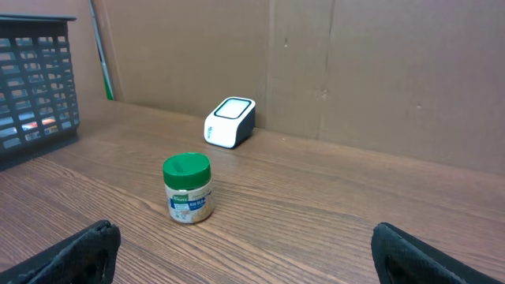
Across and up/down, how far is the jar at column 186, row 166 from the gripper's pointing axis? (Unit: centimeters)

9.0 centimeters left, 10.9 centimeters down.

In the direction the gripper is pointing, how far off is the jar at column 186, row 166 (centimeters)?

23.5 centimeters.

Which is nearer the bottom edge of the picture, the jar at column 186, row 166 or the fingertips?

The fingertips.

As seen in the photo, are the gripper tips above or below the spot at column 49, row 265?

Above.

